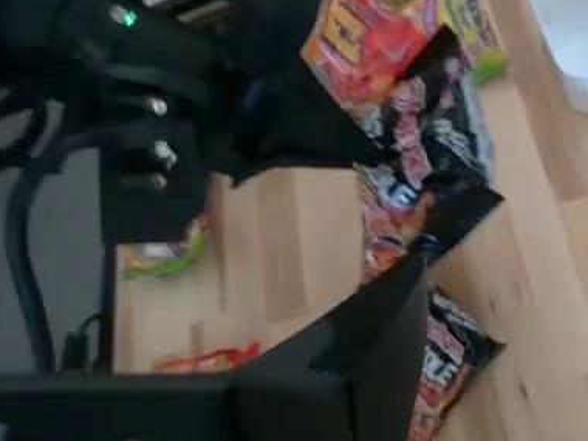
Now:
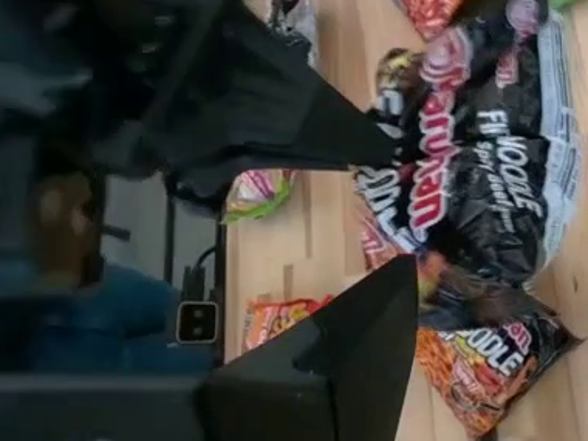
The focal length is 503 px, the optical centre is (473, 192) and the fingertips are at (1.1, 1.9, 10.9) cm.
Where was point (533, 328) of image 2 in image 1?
[463, 340]
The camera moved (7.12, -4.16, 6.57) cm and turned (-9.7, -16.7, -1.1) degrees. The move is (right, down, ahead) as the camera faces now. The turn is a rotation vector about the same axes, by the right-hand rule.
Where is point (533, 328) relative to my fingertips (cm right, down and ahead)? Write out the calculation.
Match in image 1: (463, 340)
Lens distortion: small
With the camera's turn undone = (463, 340) rotated by (9.7, 16.7, 1.1) degrees = (609, 255)
Parallax in x = 609 - 533 = 76 px
Pixels from centre = 609 - 473 = 136 px
Depth = (focal length · move right - pixels from centre · move ahead) / parallax = (503 · 7.12 - 136 · 6.57) / 76 = (3581.36 - 893.52) / 76 = 2687.84 / 76 = 35.4 cm
Right of the camera = (x - centre x) · depth / focal length = (533 - 473) · 35.4 / 503 = 4.2 cm
Down from the camera = (y - centre y) · depth / focal length = (328 - 192) · 35.4 / 503 = 9.6 cm
Offset = (right, down, depth) - fingertips = (4.2, 9.6, 35.4) - (1.1, 1.9, 10.9) = (3.1, 7.7, 24.5) cm
If I closed now, would that point be between the fingertips? no
